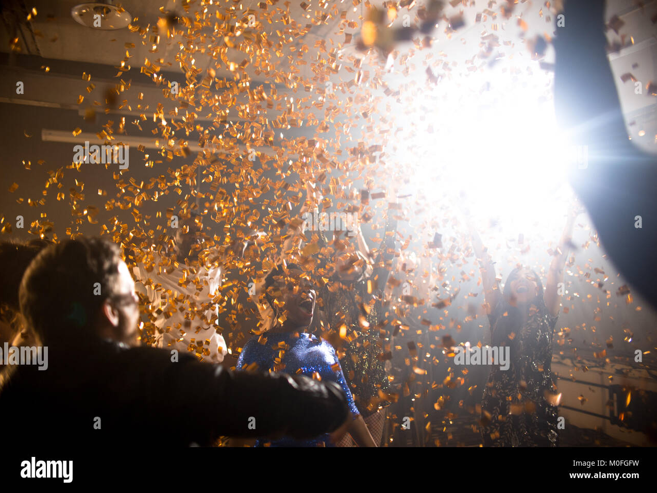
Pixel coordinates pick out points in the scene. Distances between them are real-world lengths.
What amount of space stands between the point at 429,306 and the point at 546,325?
172 cm

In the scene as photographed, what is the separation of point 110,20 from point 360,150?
230 cm

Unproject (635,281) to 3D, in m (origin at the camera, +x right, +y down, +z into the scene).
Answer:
(1.36, 0.16, 1.87)

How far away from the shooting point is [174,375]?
94cm

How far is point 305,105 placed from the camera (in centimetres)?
574

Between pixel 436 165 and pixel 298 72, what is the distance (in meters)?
1.89

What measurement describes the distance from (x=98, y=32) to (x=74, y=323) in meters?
4.16

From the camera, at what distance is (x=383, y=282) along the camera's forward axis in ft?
10.1

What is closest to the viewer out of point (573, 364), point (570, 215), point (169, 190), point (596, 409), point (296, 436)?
point (296, 436)

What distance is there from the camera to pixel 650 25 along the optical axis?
151 inches

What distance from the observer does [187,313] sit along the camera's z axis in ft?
9.30

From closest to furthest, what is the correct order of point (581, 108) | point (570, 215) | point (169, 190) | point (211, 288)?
point (581, 108)
point (570, 215)
point (211, 288)
point (169, 190)

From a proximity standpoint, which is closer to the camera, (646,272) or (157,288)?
(646,272)

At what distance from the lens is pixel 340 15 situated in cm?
358

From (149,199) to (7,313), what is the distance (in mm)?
4871

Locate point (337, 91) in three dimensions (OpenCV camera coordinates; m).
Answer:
(0.11, -1.86, 5.09)

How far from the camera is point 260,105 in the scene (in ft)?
16.2

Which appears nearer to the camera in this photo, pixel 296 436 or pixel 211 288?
pixel 296 436

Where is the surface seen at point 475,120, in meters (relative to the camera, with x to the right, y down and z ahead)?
(1.27, -1.09, 3.65)

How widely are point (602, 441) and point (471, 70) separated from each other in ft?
12.1

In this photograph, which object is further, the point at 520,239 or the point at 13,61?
the point at 13,61

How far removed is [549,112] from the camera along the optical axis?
3576 mm

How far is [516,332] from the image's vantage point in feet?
8.54
